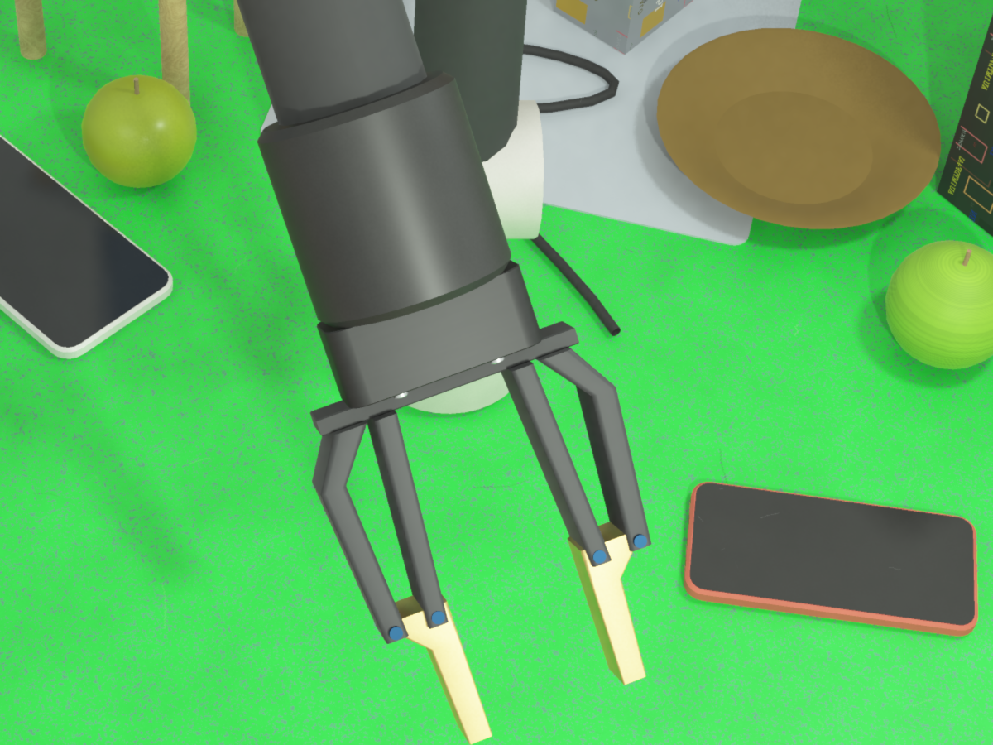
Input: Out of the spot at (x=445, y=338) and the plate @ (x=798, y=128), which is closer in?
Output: the spot at (x=445, y=338)
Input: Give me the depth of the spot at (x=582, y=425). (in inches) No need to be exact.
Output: 46 inches
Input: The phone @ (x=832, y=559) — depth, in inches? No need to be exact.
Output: 44 inches
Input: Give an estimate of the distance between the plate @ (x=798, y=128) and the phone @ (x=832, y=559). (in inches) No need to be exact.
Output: 12 inches
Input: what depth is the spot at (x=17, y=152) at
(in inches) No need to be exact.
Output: 49 inches
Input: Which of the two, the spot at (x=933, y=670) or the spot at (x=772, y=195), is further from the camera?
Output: the spot at (x=772, y=195)
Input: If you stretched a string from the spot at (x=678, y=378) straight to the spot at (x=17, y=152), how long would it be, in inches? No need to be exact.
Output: 15 inches
